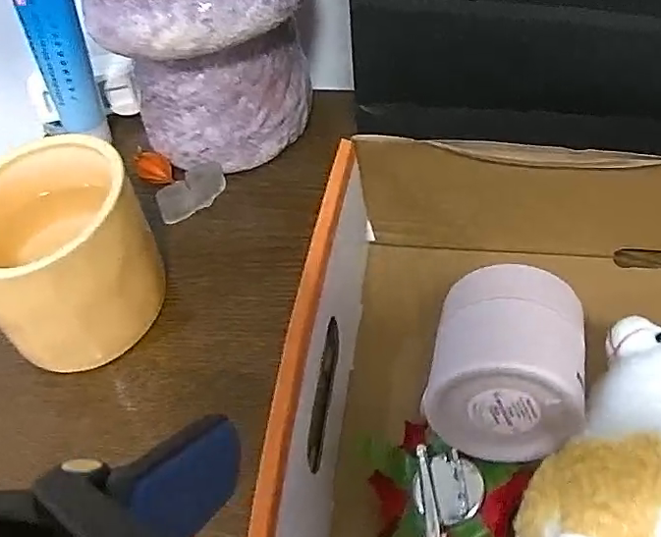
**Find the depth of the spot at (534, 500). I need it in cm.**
Its depth is about 22.3 centimeters.

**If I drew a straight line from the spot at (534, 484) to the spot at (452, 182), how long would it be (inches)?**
approx 6.3 inches

